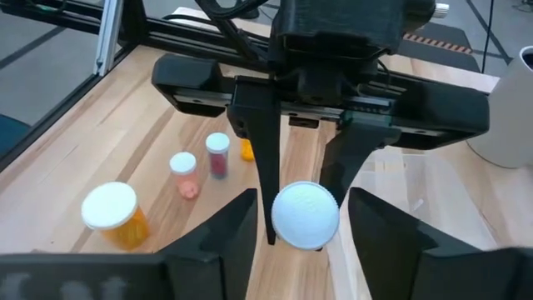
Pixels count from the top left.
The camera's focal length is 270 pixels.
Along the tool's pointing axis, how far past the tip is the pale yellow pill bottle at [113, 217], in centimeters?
10.2
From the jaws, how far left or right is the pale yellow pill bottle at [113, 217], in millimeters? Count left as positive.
144
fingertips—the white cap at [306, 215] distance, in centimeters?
0.9
